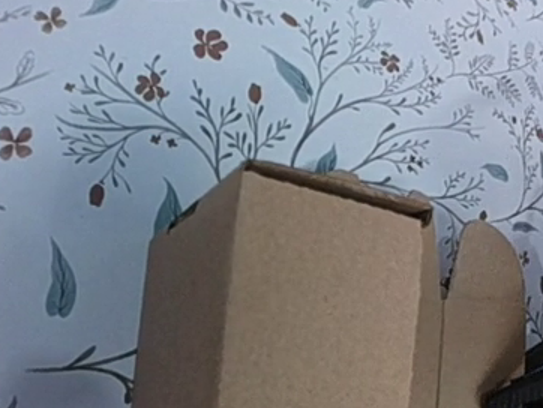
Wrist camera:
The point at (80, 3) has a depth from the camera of 19.1 cm.
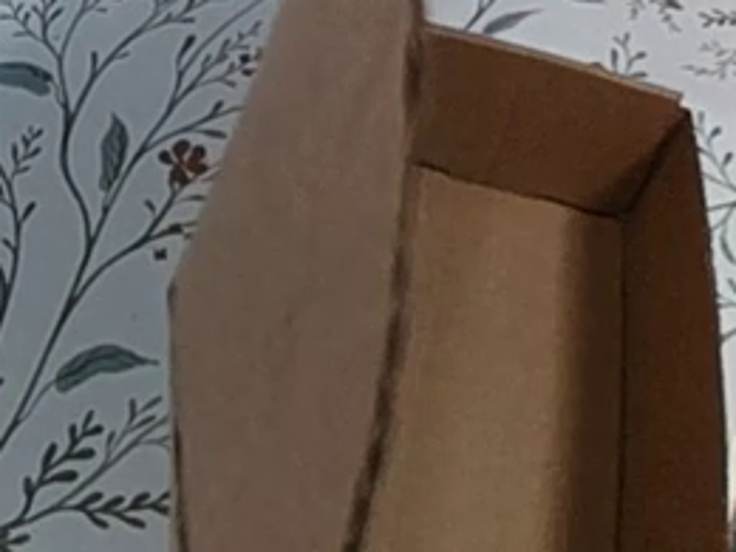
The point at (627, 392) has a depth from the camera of 25.8 cm.
